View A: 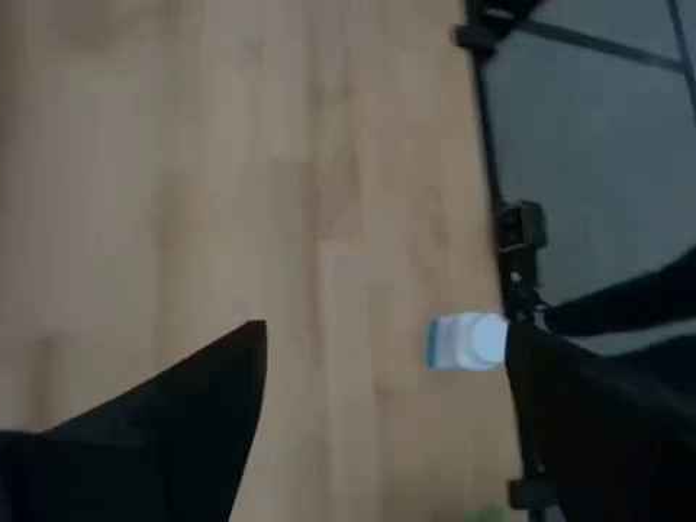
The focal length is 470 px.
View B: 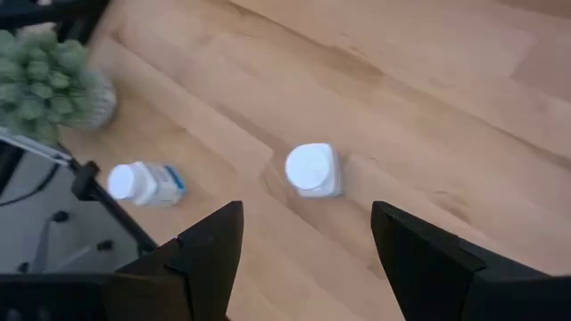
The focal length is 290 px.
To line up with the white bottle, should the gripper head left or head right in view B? left
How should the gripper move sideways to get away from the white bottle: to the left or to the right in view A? left
